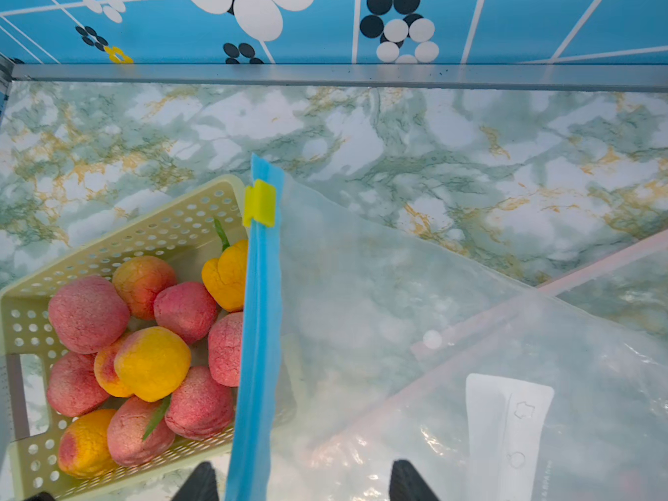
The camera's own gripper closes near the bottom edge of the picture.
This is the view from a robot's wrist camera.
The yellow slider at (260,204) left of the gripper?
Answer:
Yep
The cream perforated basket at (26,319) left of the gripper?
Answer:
Yep
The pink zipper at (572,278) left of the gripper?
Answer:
Nope
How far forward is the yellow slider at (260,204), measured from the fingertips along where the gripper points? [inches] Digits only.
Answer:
1.9
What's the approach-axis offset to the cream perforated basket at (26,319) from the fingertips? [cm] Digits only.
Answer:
25.2
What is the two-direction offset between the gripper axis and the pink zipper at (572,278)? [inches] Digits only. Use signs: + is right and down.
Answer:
[9.6, 1.4]
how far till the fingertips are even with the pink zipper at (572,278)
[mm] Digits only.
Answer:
210
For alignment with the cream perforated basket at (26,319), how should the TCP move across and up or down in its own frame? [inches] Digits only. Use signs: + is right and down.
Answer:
[-11.9, 4.1]
